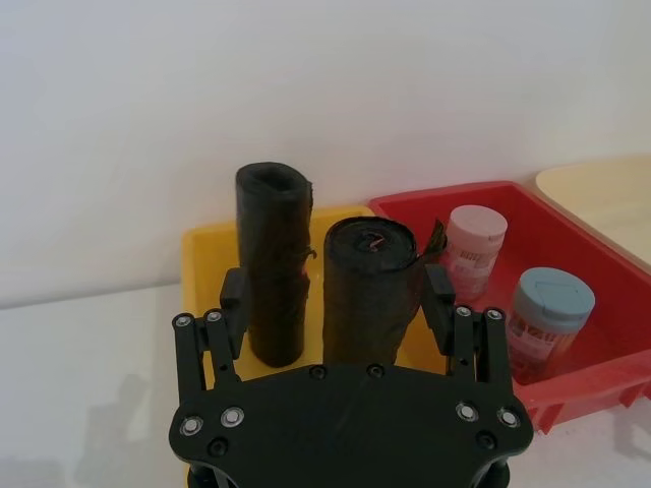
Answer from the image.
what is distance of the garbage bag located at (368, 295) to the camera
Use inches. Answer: Roughly 7.6 in.
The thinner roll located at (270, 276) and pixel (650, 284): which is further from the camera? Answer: That's pixel (650, 284).
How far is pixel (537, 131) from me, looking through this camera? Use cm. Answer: It's roughly 45.4 cm from the lens.
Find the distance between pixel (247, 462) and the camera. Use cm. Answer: 9.6 cm or so.
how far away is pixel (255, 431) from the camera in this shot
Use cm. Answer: Approximately 10.2 cm.
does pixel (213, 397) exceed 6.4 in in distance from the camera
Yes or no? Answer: No
